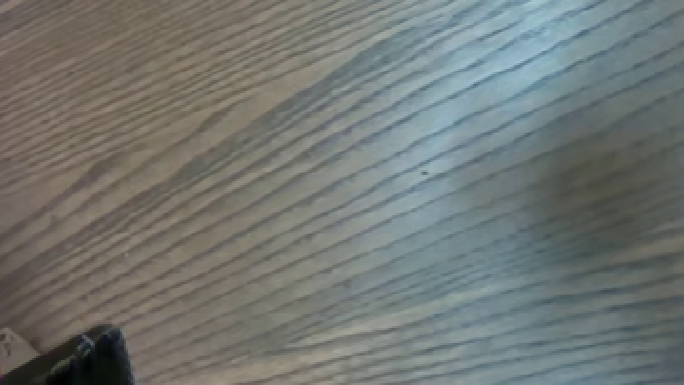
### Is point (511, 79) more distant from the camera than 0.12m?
yes

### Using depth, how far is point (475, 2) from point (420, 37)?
approximately 0.029m

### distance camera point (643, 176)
approximately 0.247m

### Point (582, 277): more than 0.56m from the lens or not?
no

